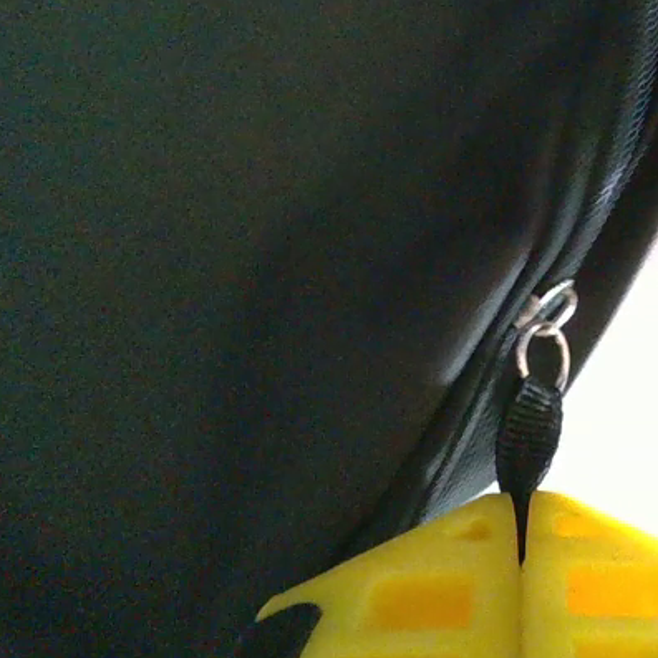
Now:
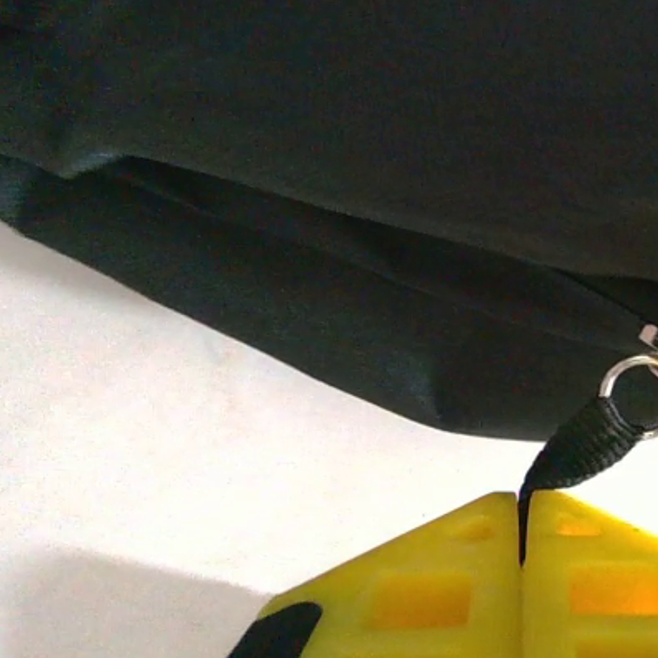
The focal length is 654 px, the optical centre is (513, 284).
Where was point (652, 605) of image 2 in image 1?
on the gripper
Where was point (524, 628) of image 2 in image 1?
on the gripper
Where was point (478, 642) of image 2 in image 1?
on the gripper
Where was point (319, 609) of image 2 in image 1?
on the gripper
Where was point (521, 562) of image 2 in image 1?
on the gripper
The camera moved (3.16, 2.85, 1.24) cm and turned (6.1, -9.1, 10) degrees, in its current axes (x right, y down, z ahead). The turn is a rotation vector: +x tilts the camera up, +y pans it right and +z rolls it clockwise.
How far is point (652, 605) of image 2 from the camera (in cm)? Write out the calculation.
Same point in image 1: it moves with the camera, so can't triangulate
Estimated depth ~ 7.1 cm
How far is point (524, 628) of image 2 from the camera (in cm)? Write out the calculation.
Same point in image 1: it moves with the camera, so can't triangulate
Estimated depth ~ 5.9 cm
